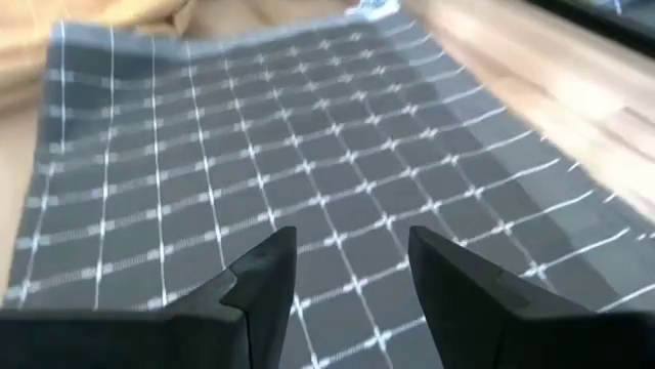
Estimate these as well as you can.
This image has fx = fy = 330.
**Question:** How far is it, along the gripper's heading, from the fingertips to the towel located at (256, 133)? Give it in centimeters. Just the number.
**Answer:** 16.6

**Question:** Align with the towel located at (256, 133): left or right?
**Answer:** left

